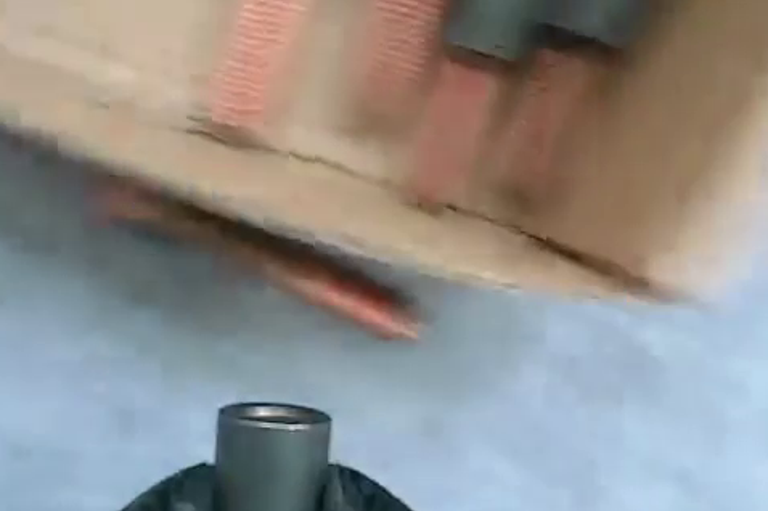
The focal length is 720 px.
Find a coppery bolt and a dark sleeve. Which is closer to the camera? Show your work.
Coppery bolt: pixel (326, 293), depth: about 15.8 cm
Dark sleeve: pixel (272, 453), depth: about 11.2 cm
Compare the depths: 11.2 < 15.8
Answer: dark sleeve
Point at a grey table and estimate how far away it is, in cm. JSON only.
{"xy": [630, 502], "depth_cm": 17.2}
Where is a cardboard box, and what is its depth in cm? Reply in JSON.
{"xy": [148, 94], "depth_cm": 15.7}
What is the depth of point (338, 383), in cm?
16.9
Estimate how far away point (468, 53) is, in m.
0.145
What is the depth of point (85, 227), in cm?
16.5
